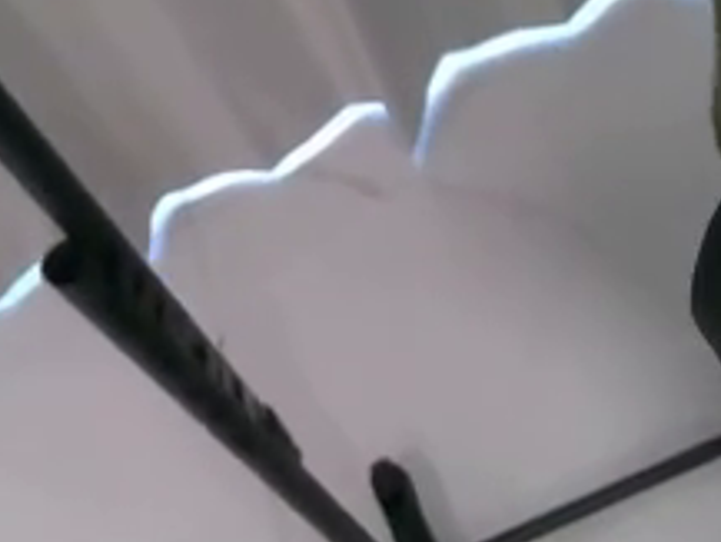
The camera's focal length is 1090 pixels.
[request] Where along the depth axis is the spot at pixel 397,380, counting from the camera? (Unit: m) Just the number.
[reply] 1.218
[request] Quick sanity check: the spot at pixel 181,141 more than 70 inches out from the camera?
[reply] No
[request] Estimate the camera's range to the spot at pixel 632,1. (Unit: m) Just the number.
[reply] 1.393
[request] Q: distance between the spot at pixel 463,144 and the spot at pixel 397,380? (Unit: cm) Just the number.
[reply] 32.4
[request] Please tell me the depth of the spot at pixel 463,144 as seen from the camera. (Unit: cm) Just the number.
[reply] 136.1
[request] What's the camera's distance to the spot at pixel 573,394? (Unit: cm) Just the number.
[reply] 115.2
